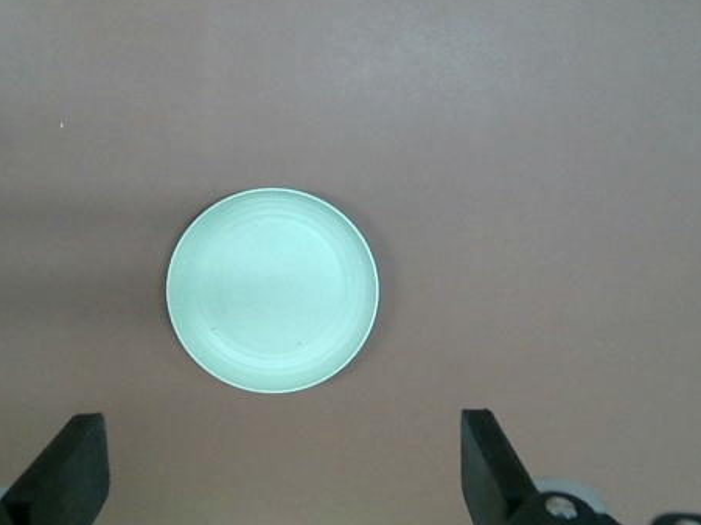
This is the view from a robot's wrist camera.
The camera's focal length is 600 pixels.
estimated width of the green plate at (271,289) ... 0.226m.
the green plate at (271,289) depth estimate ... 0.652m.
